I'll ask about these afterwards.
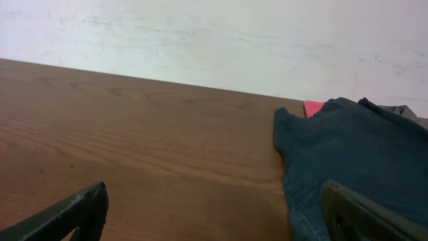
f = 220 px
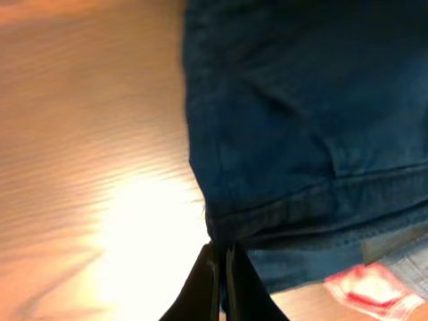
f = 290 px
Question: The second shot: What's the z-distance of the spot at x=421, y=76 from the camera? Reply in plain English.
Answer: Looks like 22.6 centimeters.

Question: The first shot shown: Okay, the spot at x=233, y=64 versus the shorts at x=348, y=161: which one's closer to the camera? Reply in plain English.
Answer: The closer one is the shorts at x=348, y=161.

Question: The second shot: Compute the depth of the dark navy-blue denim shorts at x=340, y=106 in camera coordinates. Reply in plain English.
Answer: It's about 23.1 centimeters away.

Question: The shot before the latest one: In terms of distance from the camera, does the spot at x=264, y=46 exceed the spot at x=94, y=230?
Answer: yes

